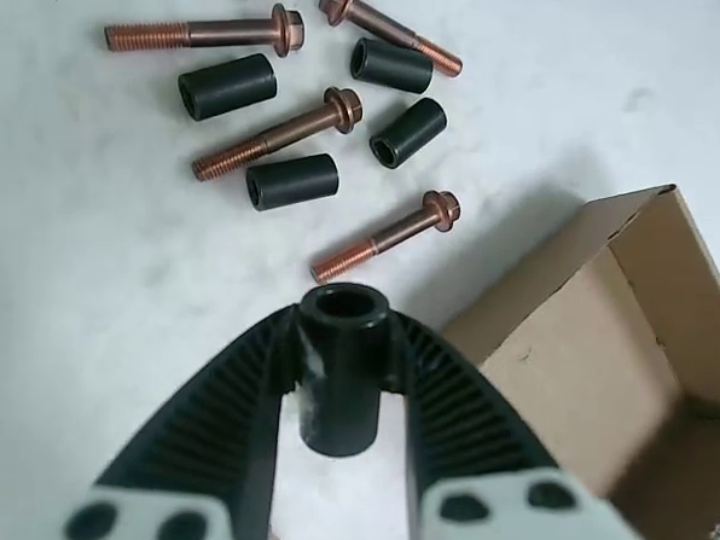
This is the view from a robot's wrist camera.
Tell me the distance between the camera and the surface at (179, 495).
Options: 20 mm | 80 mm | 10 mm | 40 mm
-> 80 mm
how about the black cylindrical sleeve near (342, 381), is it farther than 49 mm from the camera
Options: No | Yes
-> Yes
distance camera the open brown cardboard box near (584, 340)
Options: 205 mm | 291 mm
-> 291 mm
